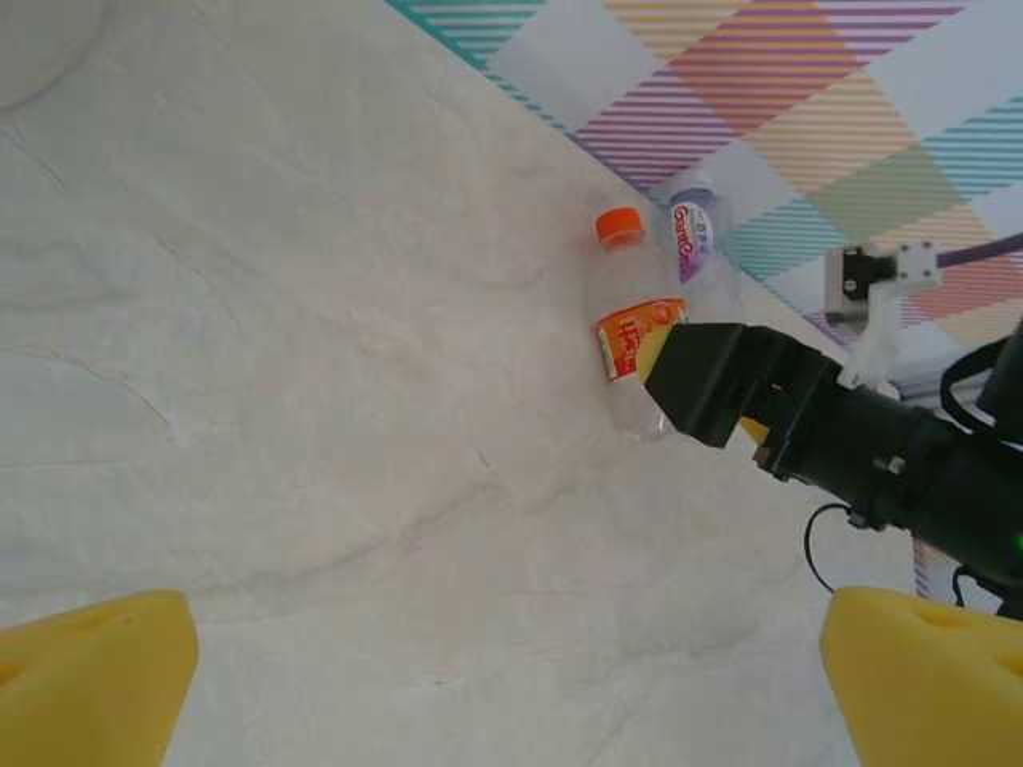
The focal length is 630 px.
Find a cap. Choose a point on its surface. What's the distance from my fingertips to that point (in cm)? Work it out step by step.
Where the fingertips would meet: pixel (507, 623), depth ~ 9.3 cm
Cap: pixel (616, 222), depth ~ 42.2 cm
Ahead = object depth - fingertip depth = 42.2 - 9.3 = 32.9 cm
Right of the fingertips ~ 7.6 cm
Down from the fingertips ~ -14.5 cm
Total distance = sqrt(ahead**2 + right**2 + down**2) = sqrt(32.9**2 + 7.6**2 + (-14.5)**2) = 36.7 cm
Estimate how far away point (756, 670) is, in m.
0.468
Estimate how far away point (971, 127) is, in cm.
42.7
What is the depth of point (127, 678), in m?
0.078
